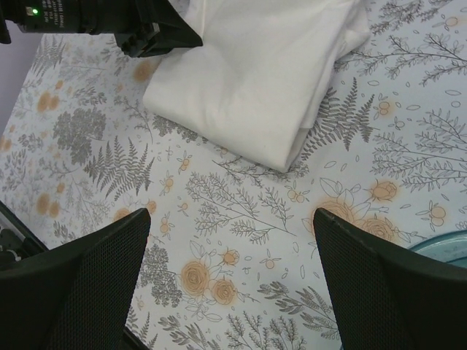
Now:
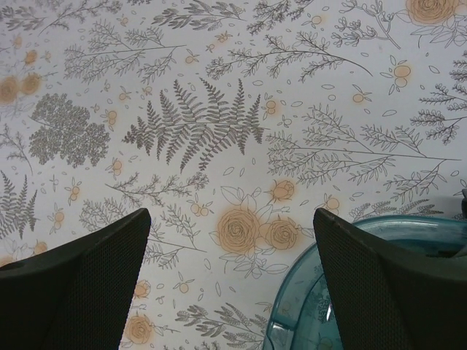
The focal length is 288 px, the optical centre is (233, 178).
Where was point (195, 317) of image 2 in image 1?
[277, 293]
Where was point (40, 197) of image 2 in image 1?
[156, 164]
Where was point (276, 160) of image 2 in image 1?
[382, 160]
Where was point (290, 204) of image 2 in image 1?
[390, 205]
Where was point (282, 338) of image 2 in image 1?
hidden
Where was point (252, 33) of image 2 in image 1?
[375, 34]
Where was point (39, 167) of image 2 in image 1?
[158, 138]
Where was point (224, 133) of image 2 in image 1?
[331, 128]
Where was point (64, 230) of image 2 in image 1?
[172, 195]
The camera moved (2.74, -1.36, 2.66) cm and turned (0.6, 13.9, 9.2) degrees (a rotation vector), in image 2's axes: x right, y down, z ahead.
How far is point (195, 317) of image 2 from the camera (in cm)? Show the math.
Match in image 1: (277, 293)
Lens distortion: small
Corrected for the turn = (277, 293) rotated by (-0.6, -13.9, -9.2) degrees = (225, 292)
Parallax in x = 225 − 195 = 30 px
Pixels from centre = 225 − 233 = -8 px
Depth = (focal length × move right − pixels from centre × move ahead) / parallax = (288 × 2.74 − (-8) × 2.66) / 30 = (789.12 − (-21.28)) / 30 = 810.4 / 30 = 27.0 cm
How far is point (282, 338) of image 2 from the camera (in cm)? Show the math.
Match in image 1: hidden, so can't triangulate
Depth ≈ 16.8 cm
